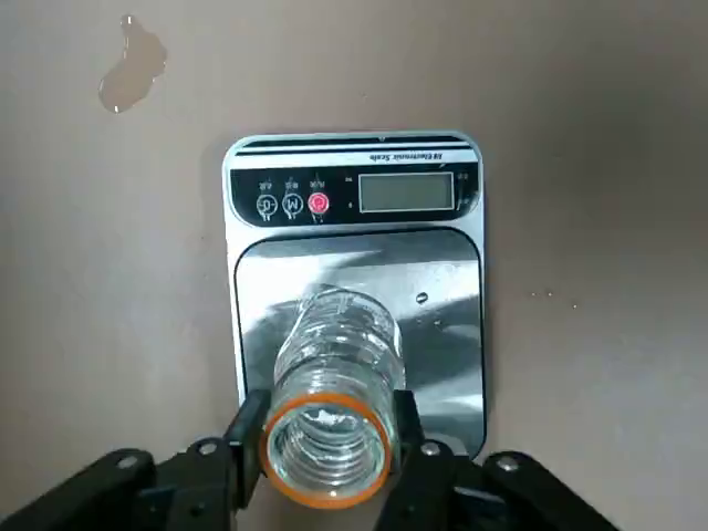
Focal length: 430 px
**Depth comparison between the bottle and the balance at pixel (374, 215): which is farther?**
the balance

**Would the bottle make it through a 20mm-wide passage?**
no

